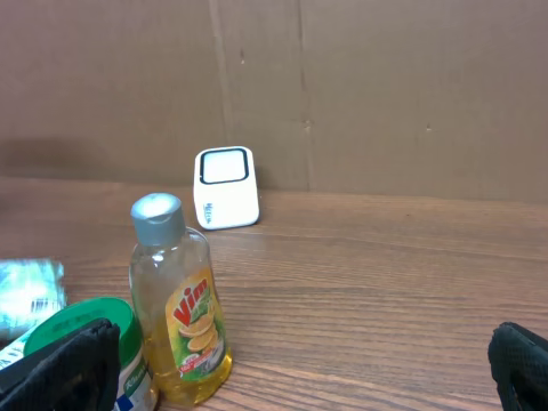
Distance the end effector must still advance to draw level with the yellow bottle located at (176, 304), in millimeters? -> 125 millimeters
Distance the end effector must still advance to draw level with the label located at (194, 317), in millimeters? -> 131 millimeters
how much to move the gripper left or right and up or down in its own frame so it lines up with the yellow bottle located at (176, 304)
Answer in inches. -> left 3.7 inches / down 3.7 inches
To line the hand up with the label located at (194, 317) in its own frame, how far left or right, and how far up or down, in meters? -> left 0.085 meters / down 0.110 meters
